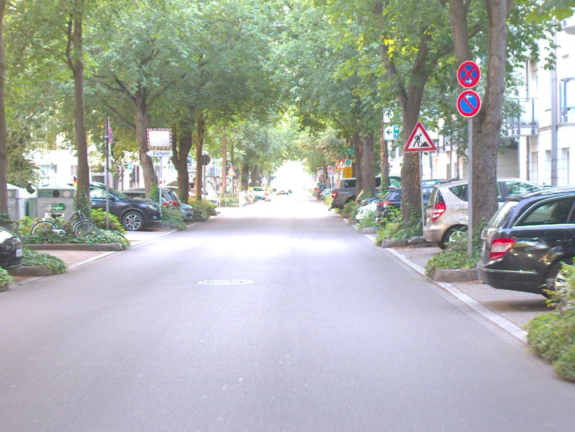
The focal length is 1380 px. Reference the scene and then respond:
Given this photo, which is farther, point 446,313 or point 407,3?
point 407,3

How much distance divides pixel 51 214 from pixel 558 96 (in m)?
20.3

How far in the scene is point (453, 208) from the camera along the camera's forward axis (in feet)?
95.7

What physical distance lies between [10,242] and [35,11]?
9.96m

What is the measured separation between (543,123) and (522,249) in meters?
34.9

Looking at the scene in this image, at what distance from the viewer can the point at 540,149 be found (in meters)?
52.1

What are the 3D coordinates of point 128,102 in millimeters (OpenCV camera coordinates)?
(-5927, -4189, 51432)

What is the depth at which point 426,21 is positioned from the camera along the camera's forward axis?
29015 millimetres

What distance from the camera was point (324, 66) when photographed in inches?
1897

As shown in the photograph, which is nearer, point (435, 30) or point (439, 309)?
point (439, 309)

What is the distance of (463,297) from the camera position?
63.0 feet

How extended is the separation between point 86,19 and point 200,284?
1146 cm

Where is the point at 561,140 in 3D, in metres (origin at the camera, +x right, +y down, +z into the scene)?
(9.63, -2.62, 48.18)

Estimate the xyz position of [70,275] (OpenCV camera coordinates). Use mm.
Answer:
(-3887, 1058, 24697)

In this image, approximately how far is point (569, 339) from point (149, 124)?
133 feet

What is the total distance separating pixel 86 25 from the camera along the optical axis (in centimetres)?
3441

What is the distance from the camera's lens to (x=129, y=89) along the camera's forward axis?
50232mm

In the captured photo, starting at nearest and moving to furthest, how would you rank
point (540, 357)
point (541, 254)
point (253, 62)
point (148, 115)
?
point (540, 357) → point (541, 254) → point (253, 62) → point (148, 115)

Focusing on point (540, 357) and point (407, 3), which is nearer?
point (540, 357)

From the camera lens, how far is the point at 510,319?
1564 centimetres

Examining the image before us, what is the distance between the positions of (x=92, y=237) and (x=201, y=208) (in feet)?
90.8

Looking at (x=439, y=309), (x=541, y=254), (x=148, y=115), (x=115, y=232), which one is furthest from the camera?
(x=148, y=115)

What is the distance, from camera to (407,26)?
1259 inches
